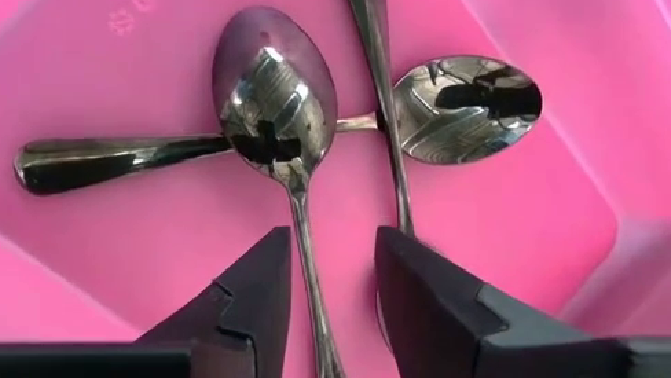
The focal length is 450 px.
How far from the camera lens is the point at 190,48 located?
140 mm

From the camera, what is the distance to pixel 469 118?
0.524 ft

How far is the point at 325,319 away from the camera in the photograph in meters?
0.17

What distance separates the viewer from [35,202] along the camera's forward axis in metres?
0.13

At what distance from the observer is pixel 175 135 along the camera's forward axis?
0.472 ft

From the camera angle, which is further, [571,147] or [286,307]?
[571,147]

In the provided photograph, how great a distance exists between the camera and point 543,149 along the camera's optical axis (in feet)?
0.66

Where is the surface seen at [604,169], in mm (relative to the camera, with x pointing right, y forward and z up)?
(116, 204, 9)

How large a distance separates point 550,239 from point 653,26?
0.10m

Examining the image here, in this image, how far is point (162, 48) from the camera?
5.41 inches

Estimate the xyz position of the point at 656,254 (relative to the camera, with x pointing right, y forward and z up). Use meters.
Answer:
(0.140, 0.207, -0.029)

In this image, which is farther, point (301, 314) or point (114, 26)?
point (301, 314)

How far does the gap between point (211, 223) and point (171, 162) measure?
2.7 cm

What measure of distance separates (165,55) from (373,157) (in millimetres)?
83

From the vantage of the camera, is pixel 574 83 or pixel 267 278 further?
pixel 574 83

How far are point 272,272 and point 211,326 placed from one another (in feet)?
0.07

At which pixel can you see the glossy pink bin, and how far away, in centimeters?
(28, 54), 12.5 centimeters

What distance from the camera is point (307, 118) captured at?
136 millimetres
